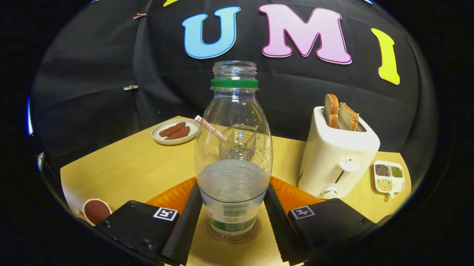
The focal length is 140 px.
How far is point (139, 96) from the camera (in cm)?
84.6
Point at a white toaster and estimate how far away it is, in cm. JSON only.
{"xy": [341, 150], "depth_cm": 15.2}
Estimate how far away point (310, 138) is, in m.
0.28
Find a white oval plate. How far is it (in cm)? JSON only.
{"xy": [190, 123], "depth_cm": 58.9}
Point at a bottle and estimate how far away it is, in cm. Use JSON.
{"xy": [232, 152], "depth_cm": 9.2}
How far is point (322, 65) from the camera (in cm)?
38.1
